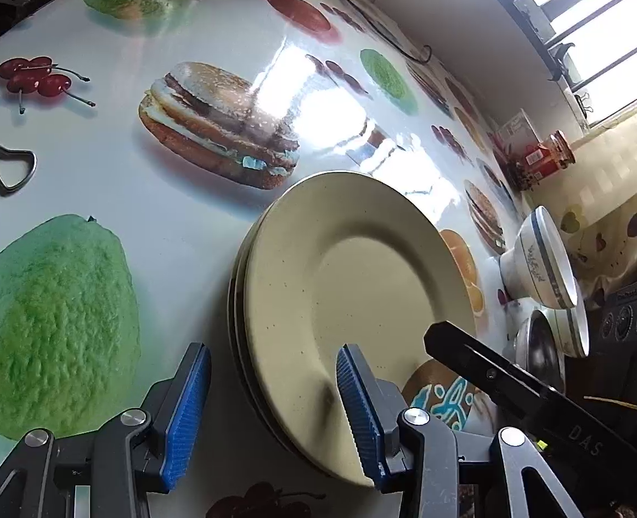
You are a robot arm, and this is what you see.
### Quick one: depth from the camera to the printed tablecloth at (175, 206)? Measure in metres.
0.136 m.

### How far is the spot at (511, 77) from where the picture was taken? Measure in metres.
Its depth is about 0.585 m.

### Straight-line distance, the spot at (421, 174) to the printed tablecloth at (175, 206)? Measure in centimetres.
Close to 22.1 cm.

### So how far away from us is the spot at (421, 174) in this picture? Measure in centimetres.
28.5 cm.

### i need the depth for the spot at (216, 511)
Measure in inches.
About 3.9 in from the camera.

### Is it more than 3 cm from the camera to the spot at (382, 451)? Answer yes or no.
yes

